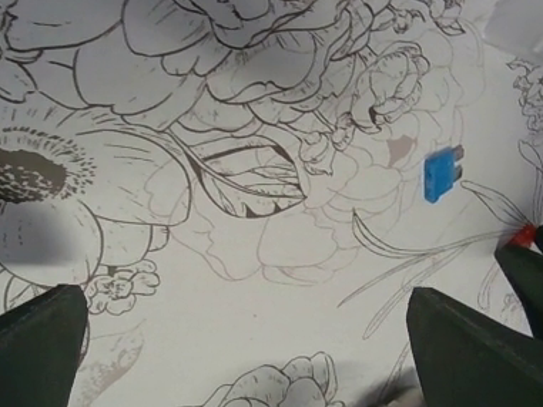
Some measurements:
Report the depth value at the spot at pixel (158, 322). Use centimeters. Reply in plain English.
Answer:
The distance between the lens and the spot at pixel (158, 322) is 18.8 cm.
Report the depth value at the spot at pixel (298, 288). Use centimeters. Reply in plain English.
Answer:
The distance between the lens and the spot at pixel (298, 288) is 21.6 cm.
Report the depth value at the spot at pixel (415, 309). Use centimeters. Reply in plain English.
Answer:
The distance between the lens and the spot at pixel (415, 309) is 14.5 cm.
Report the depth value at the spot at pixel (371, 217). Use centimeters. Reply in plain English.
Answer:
The distance between the lens and the spot at pixel (371, 217) is 21.7 cm.
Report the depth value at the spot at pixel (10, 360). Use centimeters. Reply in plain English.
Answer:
The distance between the lens and the spot at pixel (10, 360) is 10.1 cm.
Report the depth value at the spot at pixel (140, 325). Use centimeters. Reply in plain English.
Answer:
The distance between the lens and the spot at pixel (140, 325) is 18.4 cm.
